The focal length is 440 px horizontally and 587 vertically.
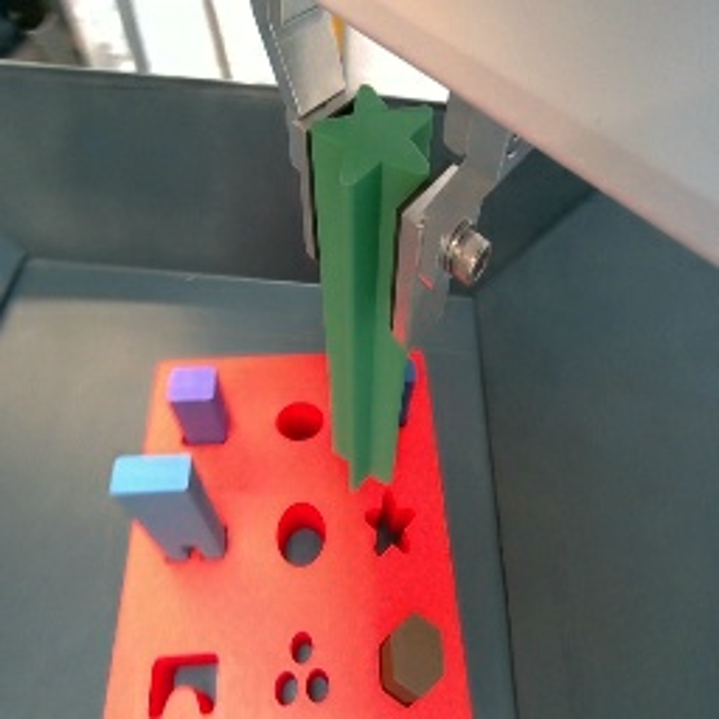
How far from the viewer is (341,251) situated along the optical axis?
0.134 m

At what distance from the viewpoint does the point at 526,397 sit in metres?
0.390

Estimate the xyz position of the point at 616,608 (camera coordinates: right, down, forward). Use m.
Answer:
(0.178, 0.125, 0.291)

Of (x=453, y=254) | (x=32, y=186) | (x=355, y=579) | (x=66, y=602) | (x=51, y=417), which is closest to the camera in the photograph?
(x=453, y=254)

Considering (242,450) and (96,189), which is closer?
(242,450)

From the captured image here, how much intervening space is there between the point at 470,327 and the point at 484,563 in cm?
18.4

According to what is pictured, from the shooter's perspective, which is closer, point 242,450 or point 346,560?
point 346,560

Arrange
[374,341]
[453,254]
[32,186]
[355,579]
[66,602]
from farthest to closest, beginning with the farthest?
[32,186], [66,602], [355,579], [374,341], [453,254]

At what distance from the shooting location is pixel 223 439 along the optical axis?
34.1cm

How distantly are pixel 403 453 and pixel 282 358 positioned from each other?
0.392 feet

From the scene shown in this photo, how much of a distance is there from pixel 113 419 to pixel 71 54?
1.327 ft

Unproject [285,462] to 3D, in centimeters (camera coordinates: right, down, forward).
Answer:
(-5.1, 6.0, 34.0)

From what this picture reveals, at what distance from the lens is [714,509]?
0.270 metres

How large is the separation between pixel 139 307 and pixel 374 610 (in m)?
0.329

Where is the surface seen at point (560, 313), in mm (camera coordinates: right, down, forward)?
(187, -31, 391)

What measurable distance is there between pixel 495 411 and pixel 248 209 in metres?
0.281

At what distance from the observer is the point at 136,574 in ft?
0.988

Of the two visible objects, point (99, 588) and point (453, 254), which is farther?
point (99, 588)

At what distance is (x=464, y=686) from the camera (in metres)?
0.284

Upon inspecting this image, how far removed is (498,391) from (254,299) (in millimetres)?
258

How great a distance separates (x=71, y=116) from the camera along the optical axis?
387mm

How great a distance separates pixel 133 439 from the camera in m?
0.394

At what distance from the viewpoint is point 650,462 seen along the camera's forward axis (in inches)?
11.95
